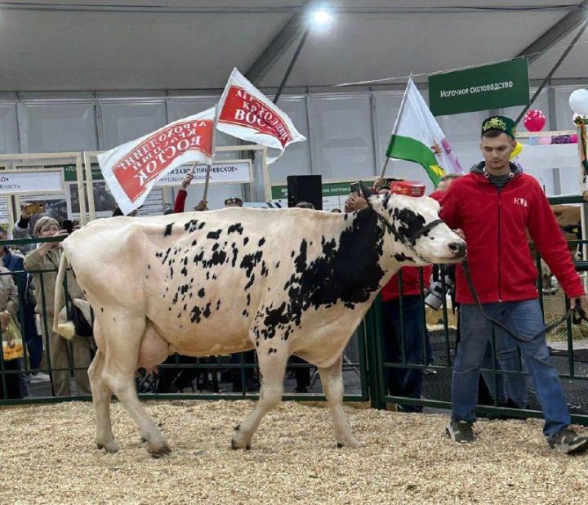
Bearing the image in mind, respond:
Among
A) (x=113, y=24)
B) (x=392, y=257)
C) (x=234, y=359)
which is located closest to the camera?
(x=392, y=257)

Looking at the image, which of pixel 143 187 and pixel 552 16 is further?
pixel 552 16

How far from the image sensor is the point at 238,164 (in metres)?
13.9

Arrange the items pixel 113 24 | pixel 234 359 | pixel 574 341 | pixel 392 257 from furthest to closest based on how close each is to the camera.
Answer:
pixel 113 24 → pixel 574 341 → pixel 234 359 → pixel 392 257

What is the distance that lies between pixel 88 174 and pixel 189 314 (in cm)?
814

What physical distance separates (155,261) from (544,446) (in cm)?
258

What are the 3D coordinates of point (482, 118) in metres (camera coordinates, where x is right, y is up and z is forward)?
(5.53, 3.92, 23.80)

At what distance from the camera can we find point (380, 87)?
22672mm

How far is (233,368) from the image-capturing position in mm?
7418

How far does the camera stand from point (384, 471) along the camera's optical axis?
4.24 m

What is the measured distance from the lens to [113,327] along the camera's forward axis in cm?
495

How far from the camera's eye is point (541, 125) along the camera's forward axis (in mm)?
14883

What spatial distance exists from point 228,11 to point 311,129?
5.84m

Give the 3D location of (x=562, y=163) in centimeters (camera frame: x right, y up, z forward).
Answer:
(359, 119, 1084)

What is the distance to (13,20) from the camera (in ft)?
52.7

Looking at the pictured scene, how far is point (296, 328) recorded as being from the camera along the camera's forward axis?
15.7ft

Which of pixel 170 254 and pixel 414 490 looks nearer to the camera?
pixel 414 490

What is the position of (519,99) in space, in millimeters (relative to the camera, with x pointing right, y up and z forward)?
(2236, 1516, 8016)

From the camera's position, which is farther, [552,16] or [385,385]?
[552,16]

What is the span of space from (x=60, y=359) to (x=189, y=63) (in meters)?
13.0

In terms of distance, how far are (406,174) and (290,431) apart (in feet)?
58.1

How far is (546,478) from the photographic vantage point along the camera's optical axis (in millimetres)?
3984

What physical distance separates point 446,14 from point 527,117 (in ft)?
15.2
